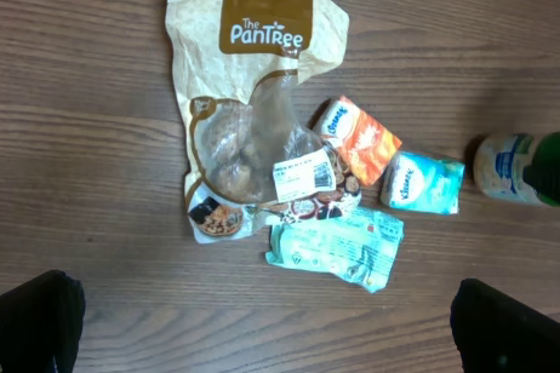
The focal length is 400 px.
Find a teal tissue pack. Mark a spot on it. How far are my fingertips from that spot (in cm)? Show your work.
Where the fingertips would meet: pixel (259, 295), depth ≈ 9.5 cm
Teal tissue pack: pixel (422, 183), depth ≈ 36.0 cm
Ahead = object depth − fingertip depth = 36.0 − 9.5 = 26.5 cm
Right of the fingertips ≈ 14.7 cm
Down from the fingertips ≈ -0.9 cm
Straight-line distance = √(ahead² + right² + down²) = √(26.5² + 14.7² + (-0.9)²) = 30.3 cm
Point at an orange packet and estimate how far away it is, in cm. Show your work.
Pixel: (358, 142)
Edge pixels: (321, 111), (385, 166)
Span in the image = √((385 − 321)² + (166 − 111)²) = 84 px
True span ≈ 7.9 cm
Distance = focal length × true span ÷ span in the image = 400 × 7.9 ÷ 84 = 37.6 cm
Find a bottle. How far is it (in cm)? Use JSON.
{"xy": [503, 165], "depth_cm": 36.7}
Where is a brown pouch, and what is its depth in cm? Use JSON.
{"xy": [251, 72], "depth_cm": 30.1}
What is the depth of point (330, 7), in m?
0.312
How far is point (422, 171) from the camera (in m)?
0.360
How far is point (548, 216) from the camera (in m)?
0.437
